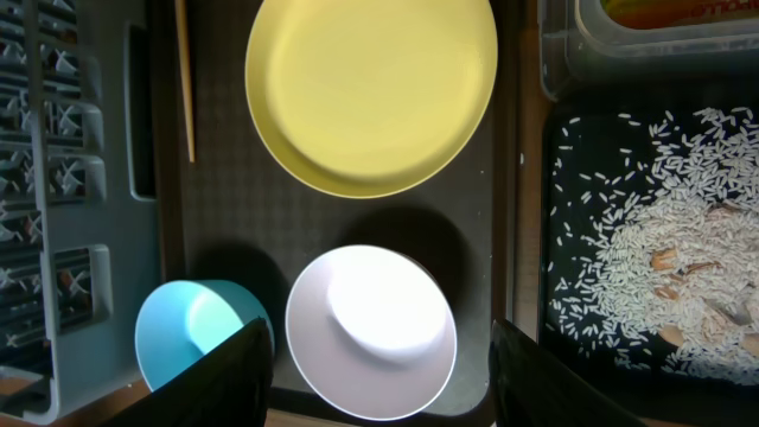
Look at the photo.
the dish rack at [77, 199] fingertip range (centimeters): 29.8
the yellow plate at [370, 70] fingertip range (centimeters): 23.4
the white bowl at [370, 326] fingertip range (centimeters): 21.3
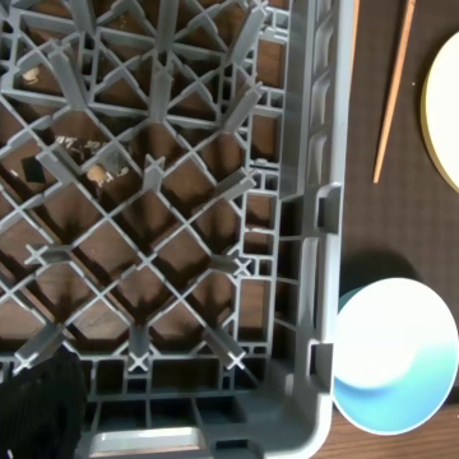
the light blue bowl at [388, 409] fingertip range (centimeters): 27.7
the dish rack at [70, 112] fingertip range (centimeters): 26.8
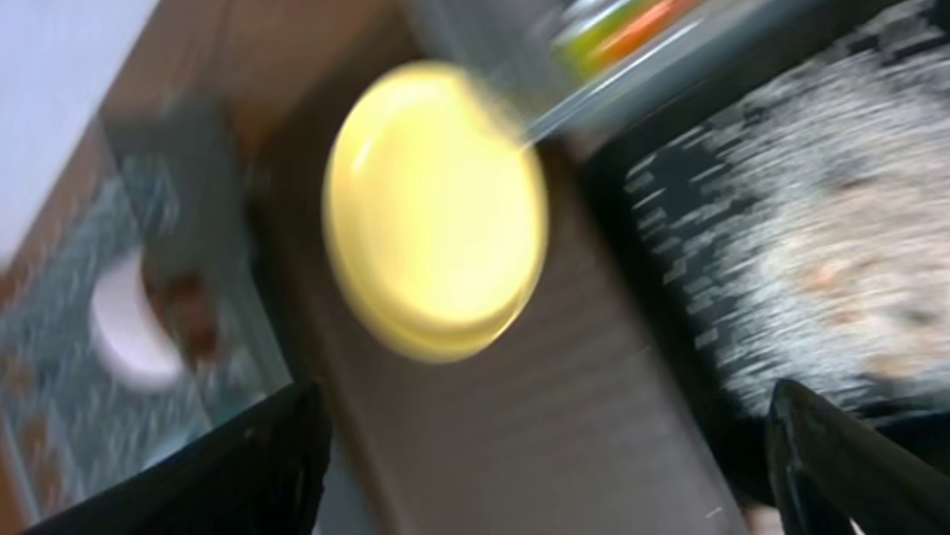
the yellow plate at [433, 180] fingertip range (centimeters): 29.8
